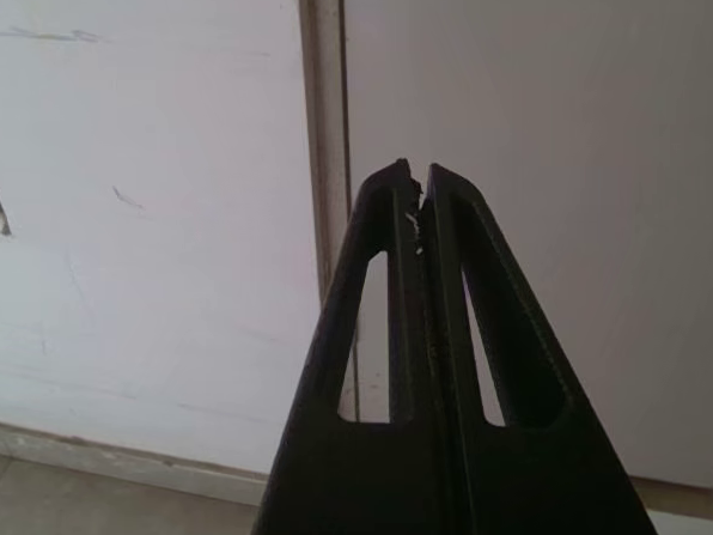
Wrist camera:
Q1. Range to the surface at column 671, row 338 (millimeters)? Just the number.
A1. 917

Q2. Using depth, how far is the surface at column 183, row 479 from the surface at column 671, row 338 (millimeters)? Just the number.
A2. 799

Q3. Estimate how far from the lens the surface at column 479, row 117 is. (in millimeters) Just the number.
A3. 771

Q4. Can you tell how far the surface at column 126, row 280 is from the camera (millimeters)? Just the number.
A4. 1017

Q5. Distance between the surface at column 98, row 231 and the surface at column 126, row 280 please
(in millimeters) Just the number.
A5. 82

Q6. The surface at column 183, row 479: less than 2200 mm from camera?
A6. yes

Q7. So how far away from us is the surface at column 98, row 231 in this picture (millimeters)? Just the number.
A7. 966

